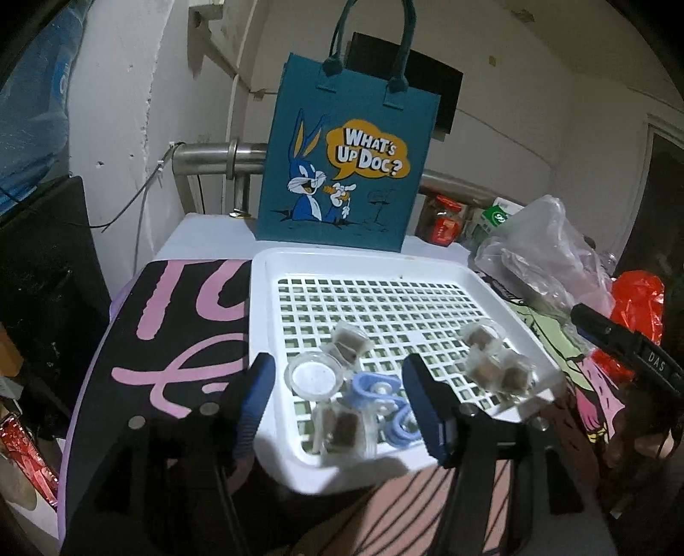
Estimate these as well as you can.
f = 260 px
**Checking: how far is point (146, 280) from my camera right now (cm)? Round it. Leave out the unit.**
25

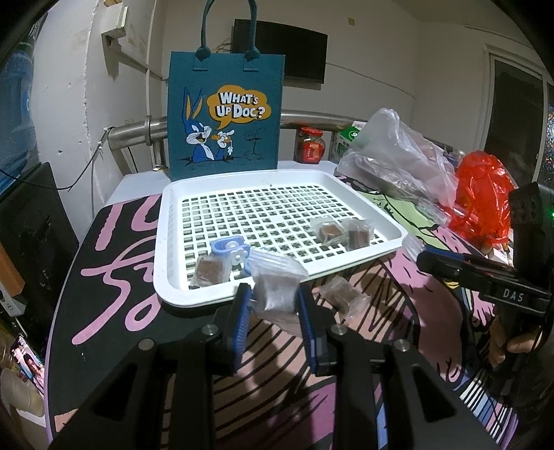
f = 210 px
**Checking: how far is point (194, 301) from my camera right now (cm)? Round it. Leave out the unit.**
16

